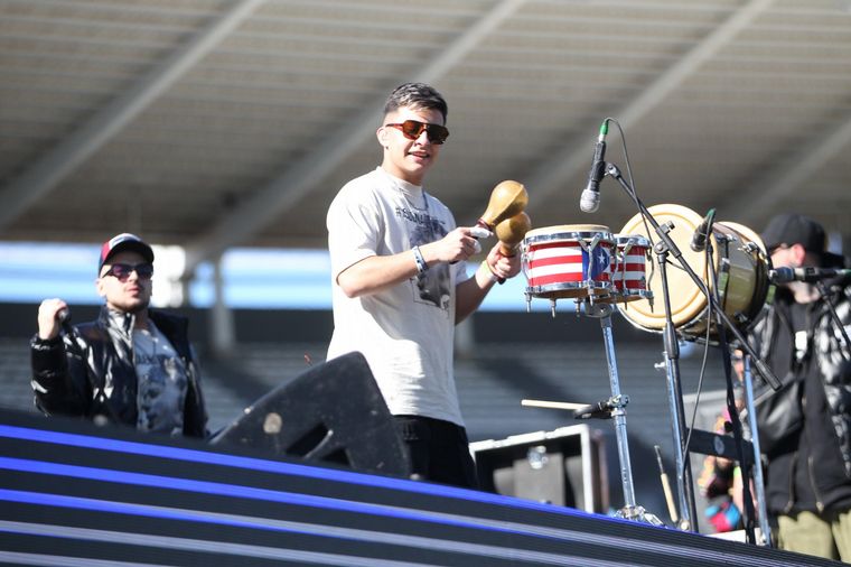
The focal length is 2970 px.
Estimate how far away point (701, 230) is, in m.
10.12
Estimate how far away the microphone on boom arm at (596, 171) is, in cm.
975.8
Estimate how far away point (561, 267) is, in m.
9.27
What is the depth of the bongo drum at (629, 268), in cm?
951.6
